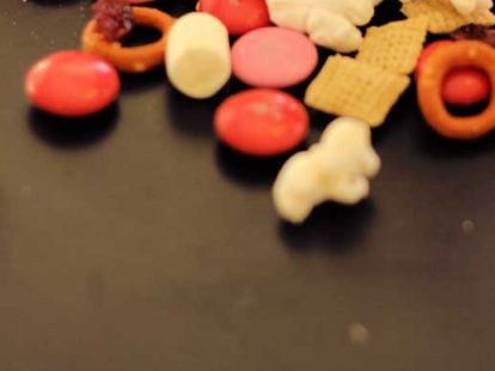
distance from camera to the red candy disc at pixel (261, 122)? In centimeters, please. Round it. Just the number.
29
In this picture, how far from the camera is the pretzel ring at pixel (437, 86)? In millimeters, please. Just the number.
296
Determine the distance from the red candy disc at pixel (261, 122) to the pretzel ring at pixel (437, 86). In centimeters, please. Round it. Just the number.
3
